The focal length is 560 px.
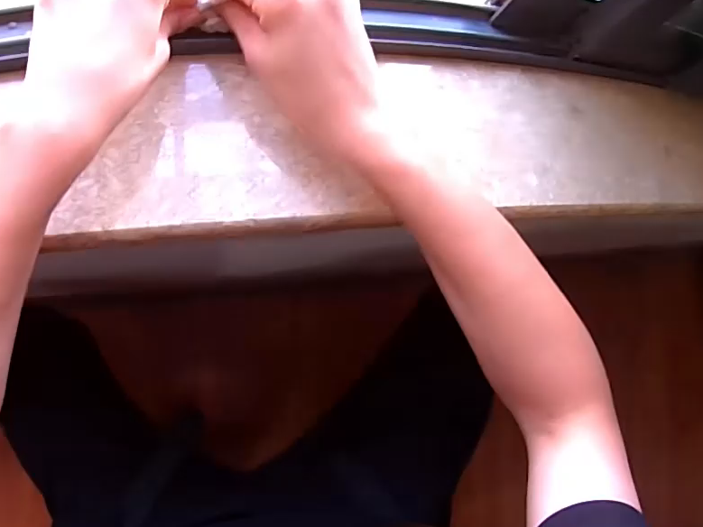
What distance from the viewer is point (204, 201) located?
34.9 cm

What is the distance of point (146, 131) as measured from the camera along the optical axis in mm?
344

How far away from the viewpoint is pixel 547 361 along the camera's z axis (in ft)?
1.118

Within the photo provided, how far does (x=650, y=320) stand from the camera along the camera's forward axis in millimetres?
1117

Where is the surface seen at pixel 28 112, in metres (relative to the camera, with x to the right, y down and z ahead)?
(-0.165, -0.081, 0.245)

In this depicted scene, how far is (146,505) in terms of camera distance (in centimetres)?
50.8

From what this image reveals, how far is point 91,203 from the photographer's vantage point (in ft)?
1.071

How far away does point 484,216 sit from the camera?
13.90 inches

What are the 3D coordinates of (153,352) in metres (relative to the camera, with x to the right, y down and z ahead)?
(-0.347, 0.158, 0.927)

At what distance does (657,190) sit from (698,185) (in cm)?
7.5

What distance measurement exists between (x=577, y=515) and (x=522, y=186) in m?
0.249

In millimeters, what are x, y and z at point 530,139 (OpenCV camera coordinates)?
(151, -101, 435)

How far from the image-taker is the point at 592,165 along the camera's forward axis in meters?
0.453

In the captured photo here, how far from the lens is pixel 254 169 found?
14.23 inches
